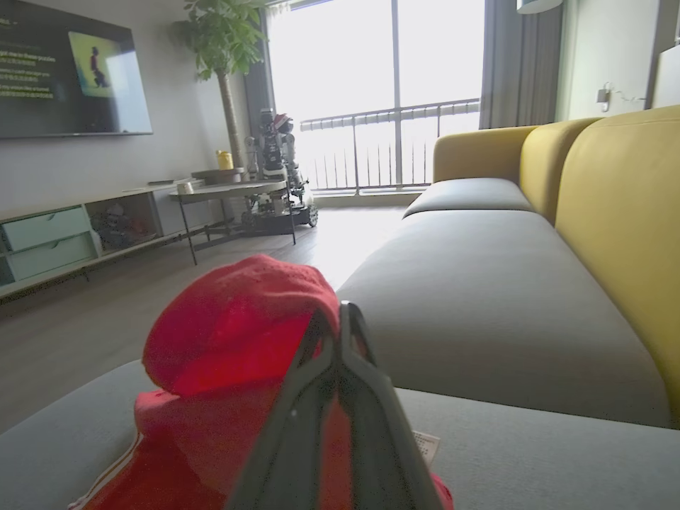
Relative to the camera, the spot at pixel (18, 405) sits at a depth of 1.0 m.
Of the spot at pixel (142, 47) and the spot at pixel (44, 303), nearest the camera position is the spot at pixel (44, 303).
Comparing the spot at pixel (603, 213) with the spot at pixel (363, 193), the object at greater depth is the spot at pixel (363, 193).
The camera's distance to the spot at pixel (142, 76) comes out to 2.3 m.
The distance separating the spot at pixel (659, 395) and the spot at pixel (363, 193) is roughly 3.1 m.
